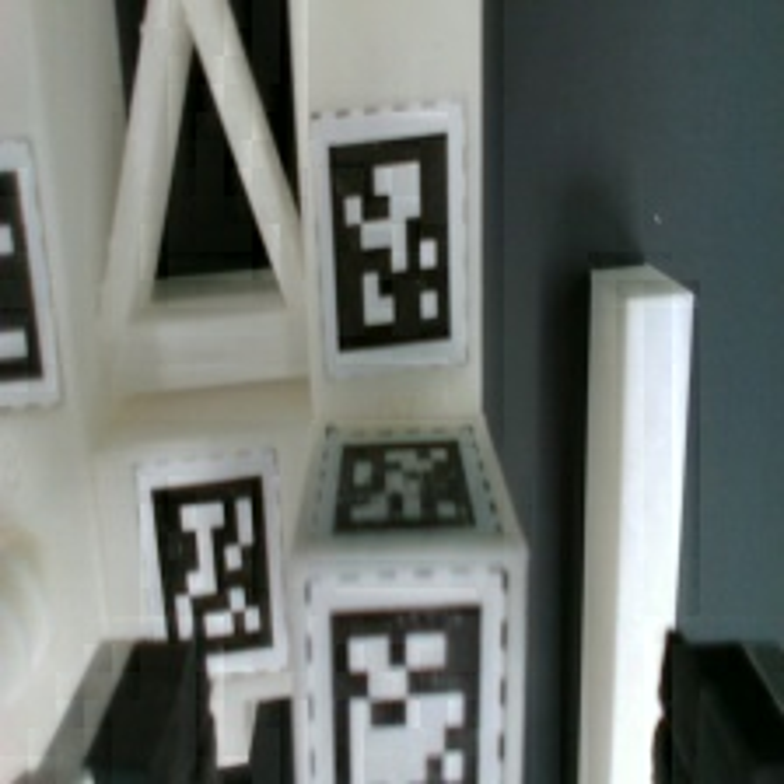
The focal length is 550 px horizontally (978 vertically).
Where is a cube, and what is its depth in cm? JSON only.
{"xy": [411, 565], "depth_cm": 7.6}
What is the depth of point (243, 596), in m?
0.11
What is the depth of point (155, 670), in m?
0.07
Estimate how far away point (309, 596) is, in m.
0.08
